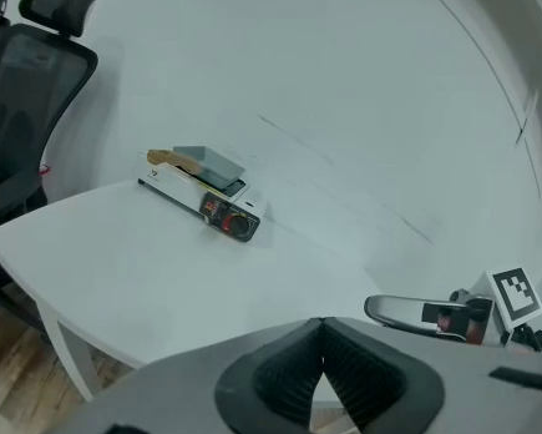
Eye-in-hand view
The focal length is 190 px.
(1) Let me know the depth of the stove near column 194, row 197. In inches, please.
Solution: 17.6 inches
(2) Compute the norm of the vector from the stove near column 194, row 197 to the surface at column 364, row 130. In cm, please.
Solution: 63.9 centimeters
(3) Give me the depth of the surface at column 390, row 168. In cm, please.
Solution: 67.4 centimeters
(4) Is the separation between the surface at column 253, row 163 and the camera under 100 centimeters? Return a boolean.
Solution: True
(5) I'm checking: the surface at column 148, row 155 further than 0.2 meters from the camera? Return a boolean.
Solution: True
